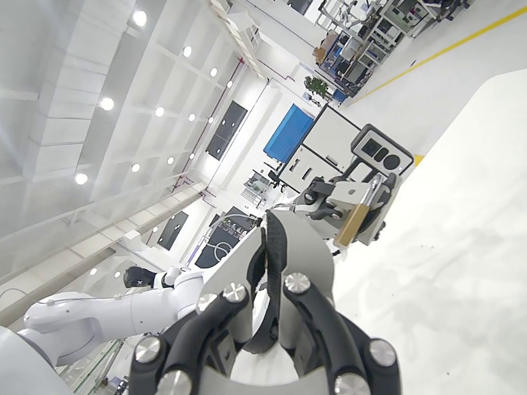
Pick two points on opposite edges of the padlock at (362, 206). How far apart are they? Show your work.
Real span ≈ 6.3 cm
Edge pixels: (340, 247), (380, 174)
Apparent span = √((380 − 340)² + (247 − 174)²) = 83 px
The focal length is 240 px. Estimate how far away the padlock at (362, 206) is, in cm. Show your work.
Distance from the camera = focal length × real span / apparent span = 240 × 6.3 / 83 = 18.2 cm
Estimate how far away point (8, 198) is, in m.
3.030
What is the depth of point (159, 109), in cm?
474.7
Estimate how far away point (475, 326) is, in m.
0.252
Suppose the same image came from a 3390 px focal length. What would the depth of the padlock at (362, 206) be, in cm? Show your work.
Distance from the camera = focal length × real span / apparent span = 3390 × 6.3 / 83 = 257.3 cm
